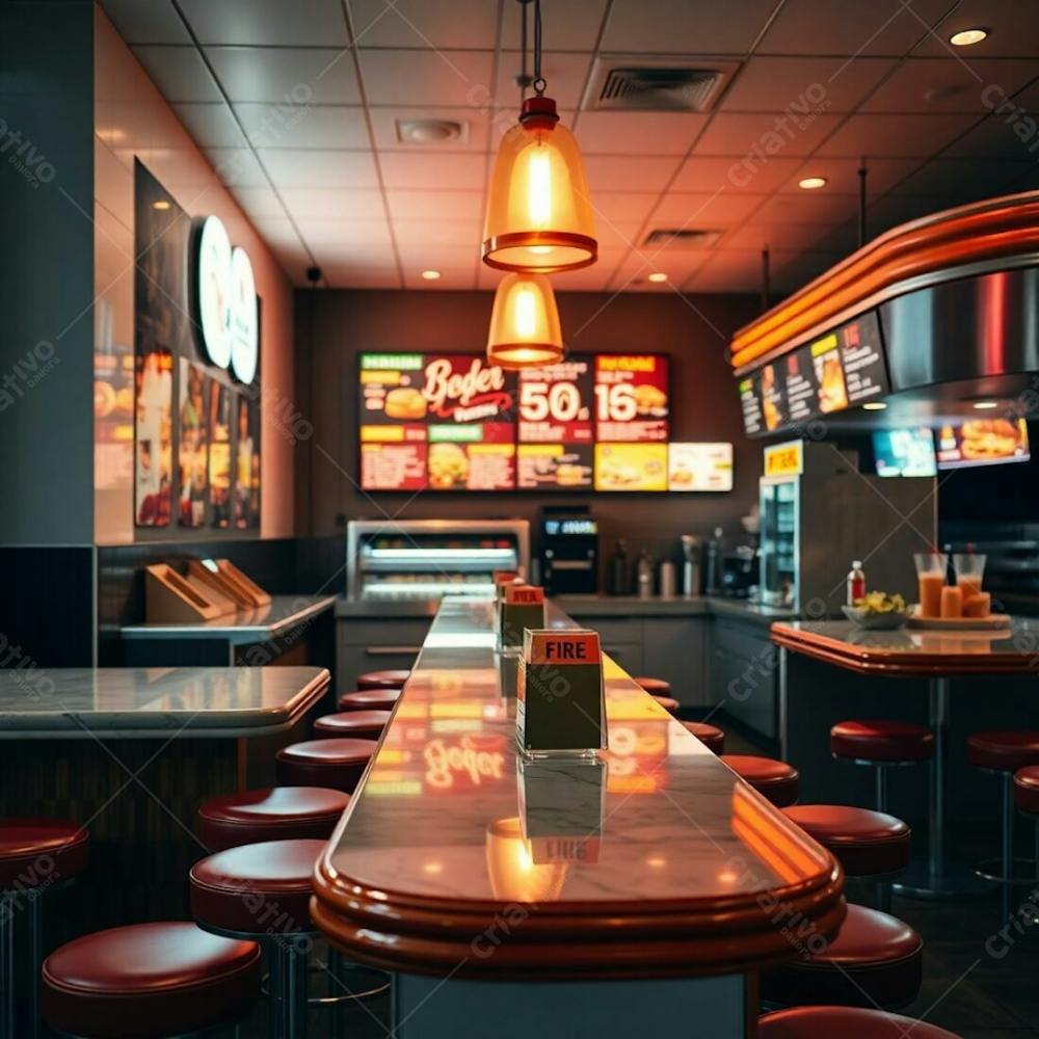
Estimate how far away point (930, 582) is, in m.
5.156
